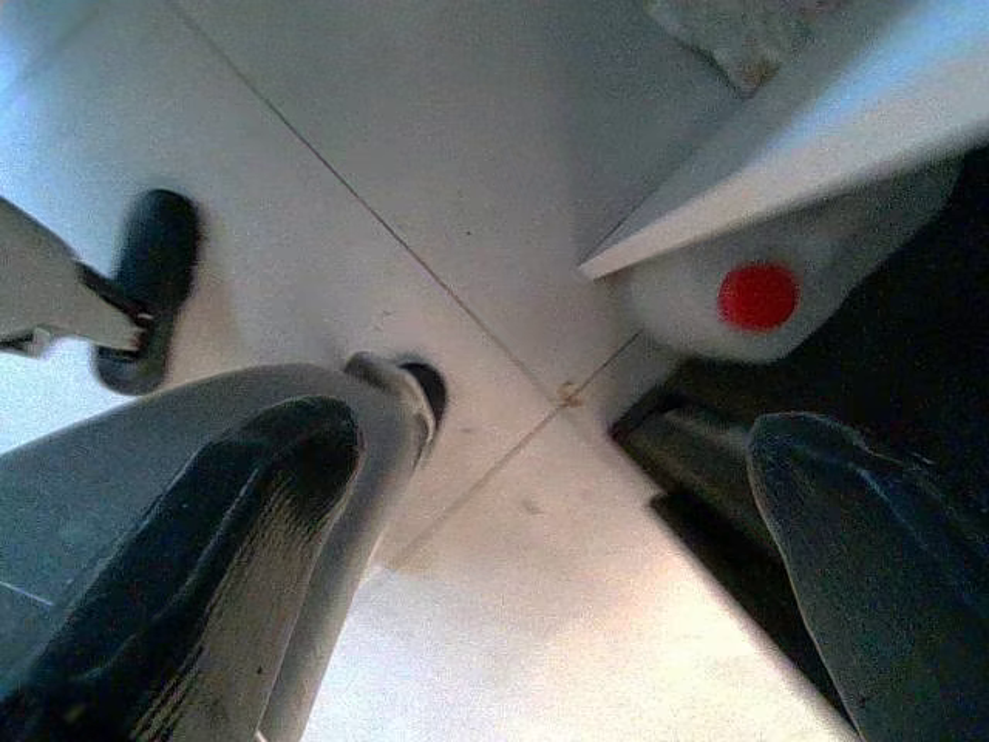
**Question:** Does the red cap measure less than 100mm from side to side?
**Answer:** Yes.

